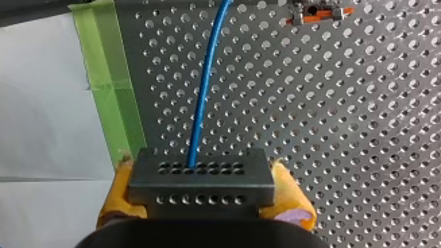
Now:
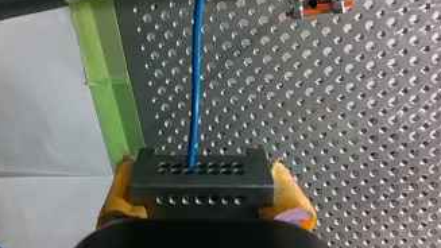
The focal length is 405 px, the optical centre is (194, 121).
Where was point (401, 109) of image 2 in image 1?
[401, 113]
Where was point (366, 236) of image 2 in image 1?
[367, 239]
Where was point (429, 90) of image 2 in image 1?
[429, 94]
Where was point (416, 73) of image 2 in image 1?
[415, 77]
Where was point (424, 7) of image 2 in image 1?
[423, 12]
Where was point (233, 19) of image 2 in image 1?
[235, 24]
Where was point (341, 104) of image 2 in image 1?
[342, 108]
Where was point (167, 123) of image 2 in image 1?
[170, 127]
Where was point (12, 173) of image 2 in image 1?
[16, 177]
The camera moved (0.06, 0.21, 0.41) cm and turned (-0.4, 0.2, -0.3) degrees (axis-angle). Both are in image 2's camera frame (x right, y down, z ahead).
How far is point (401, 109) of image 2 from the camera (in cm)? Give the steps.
Match in image 1: (401, 113)
Lens distortion: small
Without the rotation = (401, 113) rotated by (0.4, -0.2, 0.3) degrees = (399, 111)
Disparity in x = 399 − 401 = -2 px, too small to triangulate
Depth ≈ 42.1 cm
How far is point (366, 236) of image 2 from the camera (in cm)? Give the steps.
Match in image 1: (367, 239)
Lens distortion: small
Without the rotation = (367, 239) rotated by (0.4, -0.2, 0.3) degrees = (364, 237)
Disparity in x = 364 − 366 = -2 px, too small to triangulate
Depth ≈ 47.7 cm
